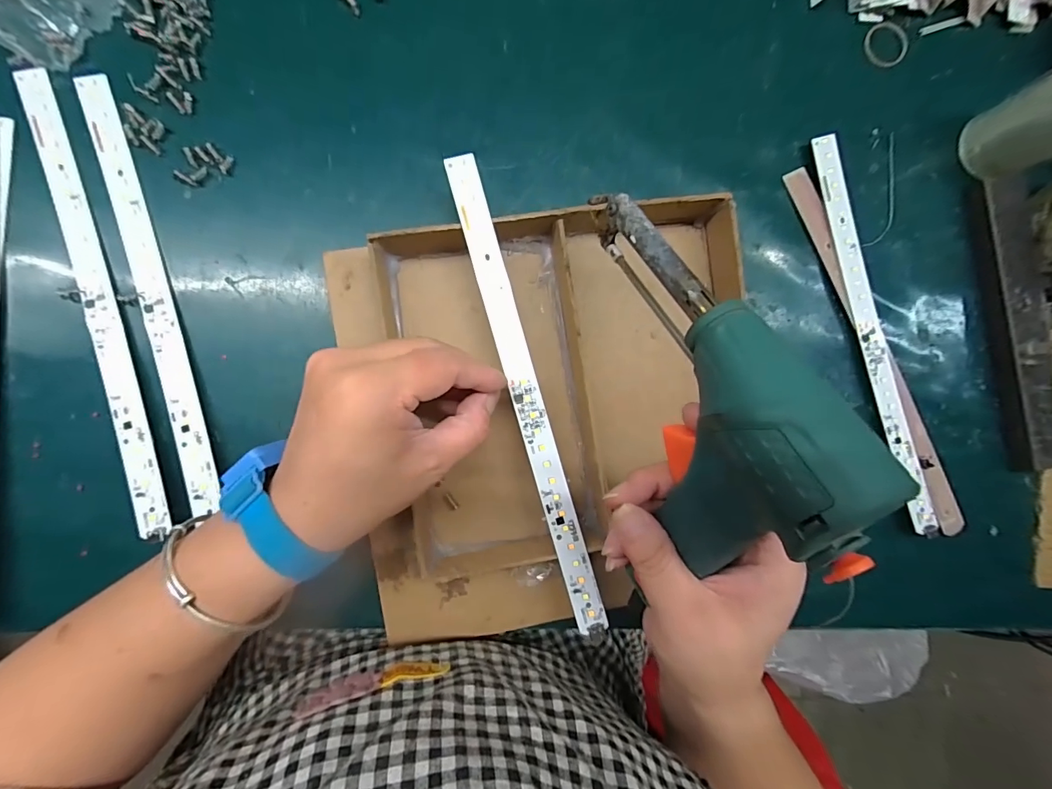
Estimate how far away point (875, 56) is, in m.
0.324
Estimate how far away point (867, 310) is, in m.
0.314
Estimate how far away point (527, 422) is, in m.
0.262
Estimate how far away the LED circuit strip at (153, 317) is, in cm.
27.2
